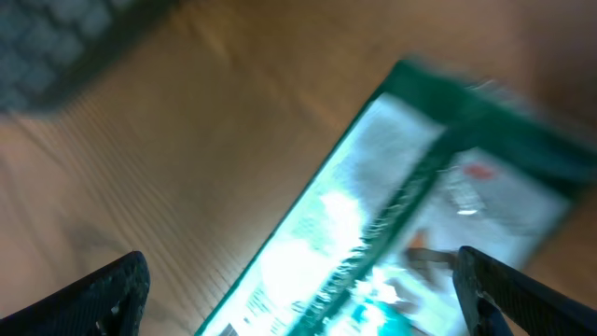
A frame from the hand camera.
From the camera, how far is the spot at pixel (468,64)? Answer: 21.7 centimetres
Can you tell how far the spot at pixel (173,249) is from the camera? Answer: 26.1 centimetres
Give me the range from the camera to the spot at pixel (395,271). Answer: 20.1 centimetres
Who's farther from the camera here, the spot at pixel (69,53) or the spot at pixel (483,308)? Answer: the spot at pixel (69,53)
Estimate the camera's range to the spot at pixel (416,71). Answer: 22.6 centimetres
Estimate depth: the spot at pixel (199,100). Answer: 27.8 centimetres
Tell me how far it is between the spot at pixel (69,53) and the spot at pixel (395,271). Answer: 32.2 centimetres
